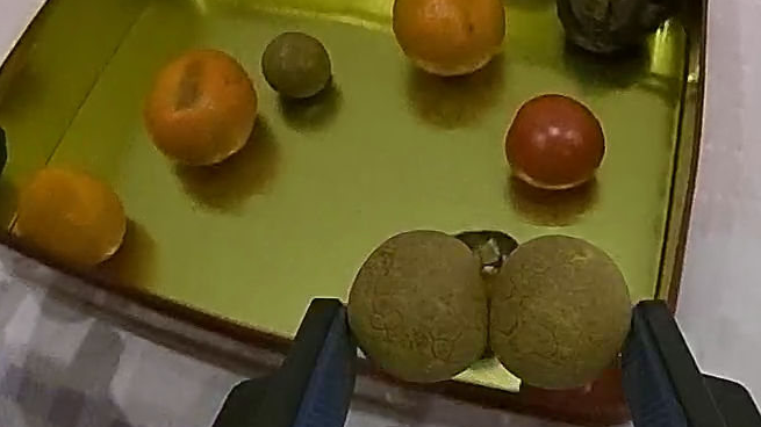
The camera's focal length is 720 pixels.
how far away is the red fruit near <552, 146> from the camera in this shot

The red fruit near <552, 146> sits about 22.0 cm away.

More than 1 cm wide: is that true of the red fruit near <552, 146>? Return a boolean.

True

